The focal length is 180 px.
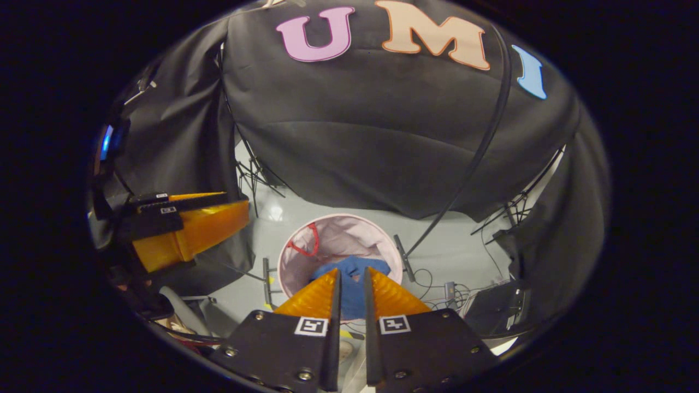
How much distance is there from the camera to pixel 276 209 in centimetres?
106.4

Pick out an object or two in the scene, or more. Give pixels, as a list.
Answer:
- hamper (376, 240)
- blue clothes (352, 297)
- red handle (306, 243)

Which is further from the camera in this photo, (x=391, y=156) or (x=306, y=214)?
(x=306, y=214)

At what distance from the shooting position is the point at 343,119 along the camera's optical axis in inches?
22.70

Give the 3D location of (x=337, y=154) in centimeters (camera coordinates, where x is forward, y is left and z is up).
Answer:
(71.5, 5.8, 22.3)

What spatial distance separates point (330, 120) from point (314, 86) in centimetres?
16.8

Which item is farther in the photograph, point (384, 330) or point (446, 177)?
point (446, 177)

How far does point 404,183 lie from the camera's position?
818 mm

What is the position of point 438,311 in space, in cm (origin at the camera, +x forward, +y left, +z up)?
(7.0, -4.9, -7.1)

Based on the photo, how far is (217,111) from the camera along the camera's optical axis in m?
0.44

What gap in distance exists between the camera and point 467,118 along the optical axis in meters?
0.44

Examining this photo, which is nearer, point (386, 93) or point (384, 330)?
point (384, 330)

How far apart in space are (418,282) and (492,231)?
96.3 cm

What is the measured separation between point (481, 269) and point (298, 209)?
1.53 metres

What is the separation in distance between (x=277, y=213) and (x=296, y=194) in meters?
0.19

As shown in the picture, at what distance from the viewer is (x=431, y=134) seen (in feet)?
1.79

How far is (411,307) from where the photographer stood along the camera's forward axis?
3.47 inches

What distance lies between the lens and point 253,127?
607 mm
